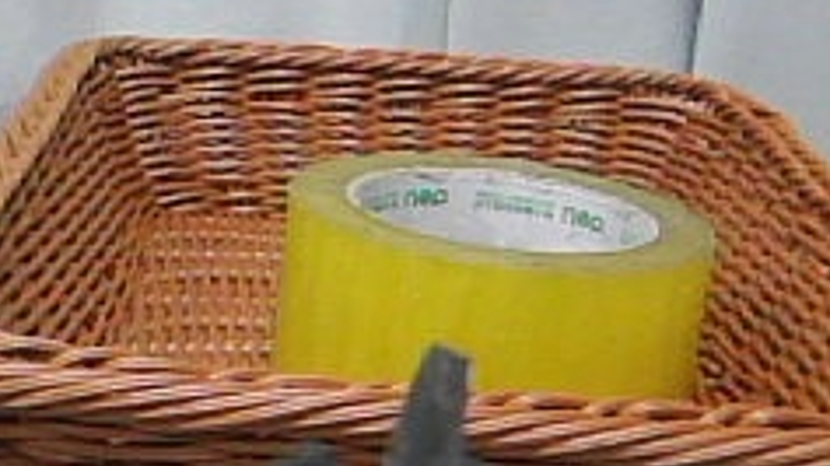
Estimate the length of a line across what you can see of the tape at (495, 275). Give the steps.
True size ≈ 10.5 cm
Opposite edges: (284, 258), (707, 291)
Apparent size = √((707 − 284)² + (291 − 258)²) = 424 px
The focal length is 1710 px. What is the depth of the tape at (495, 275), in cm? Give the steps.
Distance = focal length × true size / apparent size = 1710 × 10.5 / 424 = 42.3 cm
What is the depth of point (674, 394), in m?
0.42
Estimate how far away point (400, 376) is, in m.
0.41
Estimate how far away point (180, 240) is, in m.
0.58
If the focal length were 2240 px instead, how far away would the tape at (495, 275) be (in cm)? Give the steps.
Distance = focal length × true size / apparent size = 2240 × 10.5 / 424 = 55.5 cm
